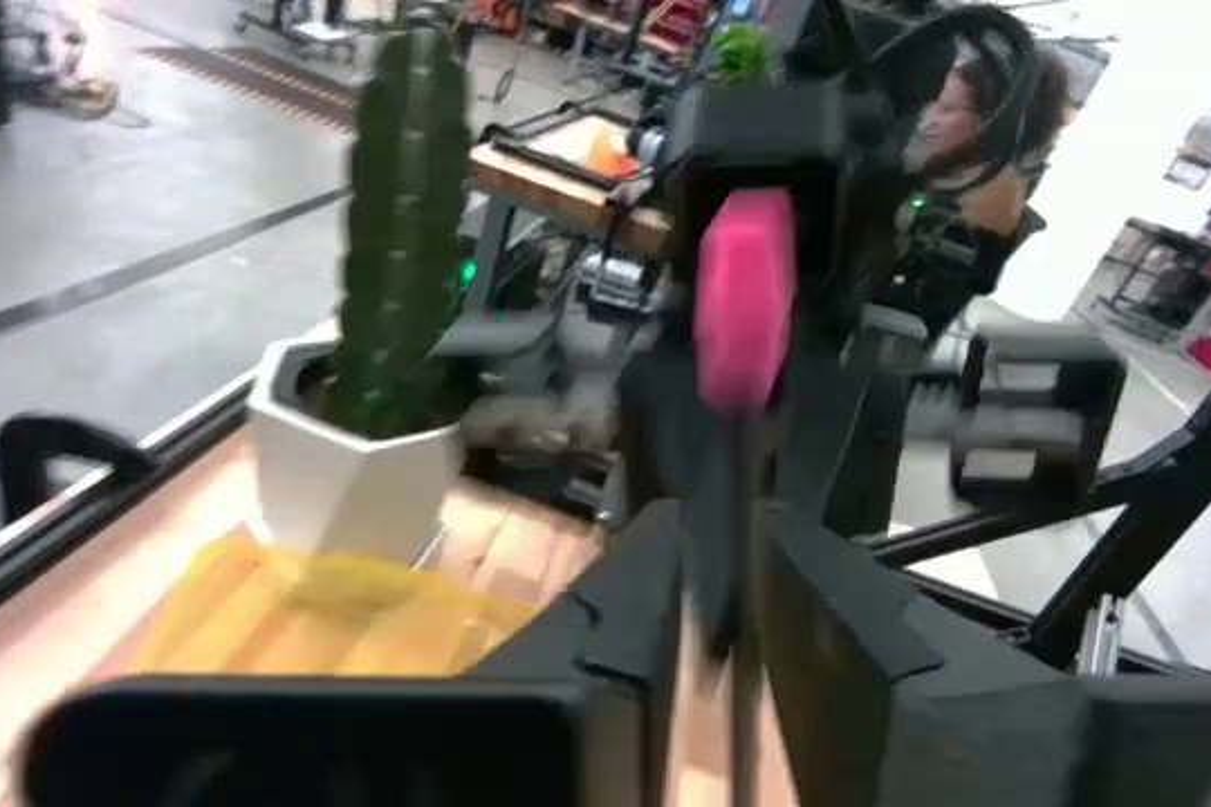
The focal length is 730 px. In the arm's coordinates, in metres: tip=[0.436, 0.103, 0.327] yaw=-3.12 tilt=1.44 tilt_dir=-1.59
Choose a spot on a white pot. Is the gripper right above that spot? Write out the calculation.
White pot: at (350, 489)
Spot straight below the gripper: below the picture
Offset right in the picture ≈ -0.131 m
Offset up in the picture ≈ 0.263 m
Picture right, in the arm's axes = (cos(yaw), sin(yaw)) = (cos(-3.12), sin(-3.12)) = (-1.000, -0.022)
Picture up, in the arm's axes = (-sin(yaw), cos(yaw)) = (0.022, -1.000)
Move = offset right × picture right + offset up × picture up = -0.131 × (-1.000, -0.022) + 0.263 × (0.022, -1.000) = (0.137, -0.260) m
Goal = tip + move = (0.436, 0.103) + (0.137, -0.260) = (0.573, -0.157) m
Distance to move = √(0.137² + (-0.260)²) = 0.294 m
Lined up (within 0.02 m)? 0.294 ≥ 0.02, so no
